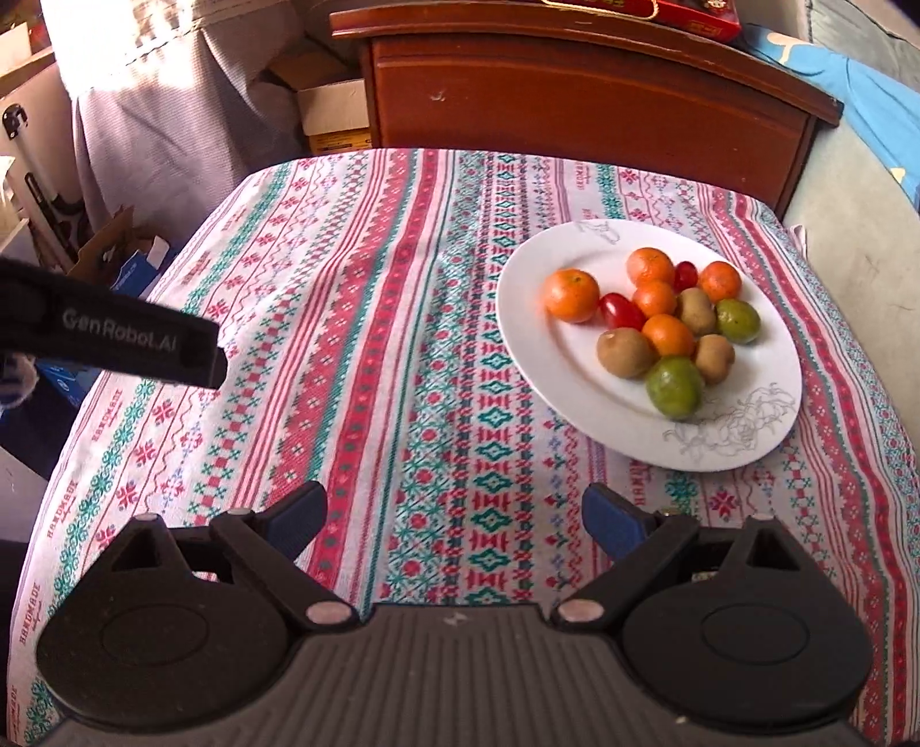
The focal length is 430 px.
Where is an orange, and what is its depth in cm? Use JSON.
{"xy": [570, 291], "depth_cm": 22.7}
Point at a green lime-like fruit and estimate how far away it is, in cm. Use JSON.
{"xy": [672, 382], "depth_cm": 18.6}
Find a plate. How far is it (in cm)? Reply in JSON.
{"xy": [748, 413], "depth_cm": 19.5}
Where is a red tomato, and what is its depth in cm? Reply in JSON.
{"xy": [618, 310], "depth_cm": 22.5}
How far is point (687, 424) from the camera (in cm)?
19.5
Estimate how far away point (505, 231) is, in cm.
29.6
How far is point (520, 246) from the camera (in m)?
0.290
